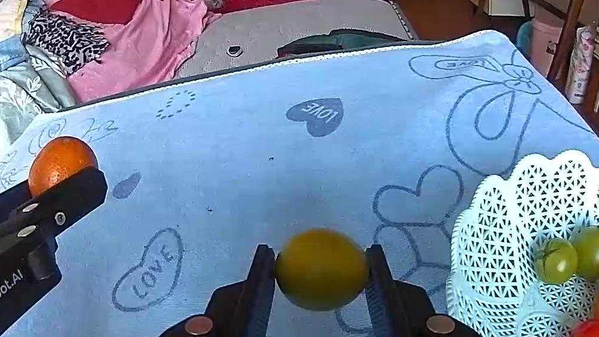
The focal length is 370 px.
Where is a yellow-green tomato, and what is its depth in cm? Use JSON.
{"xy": [322, 269], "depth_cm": 10.7}
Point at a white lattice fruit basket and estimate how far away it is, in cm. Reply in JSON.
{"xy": [530, 228], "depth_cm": 20.9}
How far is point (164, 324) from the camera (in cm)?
22.3
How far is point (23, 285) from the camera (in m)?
0.076
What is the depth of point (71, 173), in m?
0.140
